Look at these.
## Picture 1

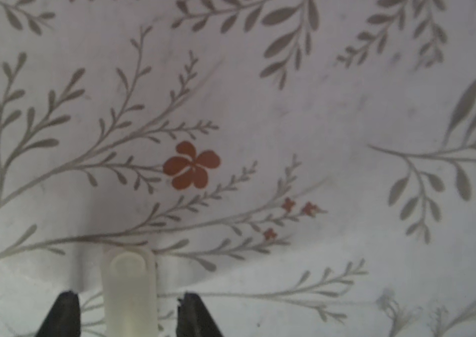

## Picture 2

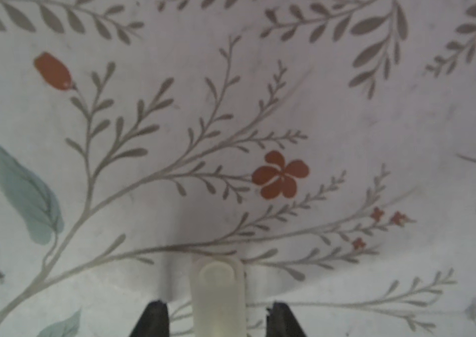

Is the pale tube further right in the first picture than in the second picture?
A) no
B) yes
A) no
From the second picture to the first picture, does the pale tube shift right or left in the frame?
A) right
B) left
B) left
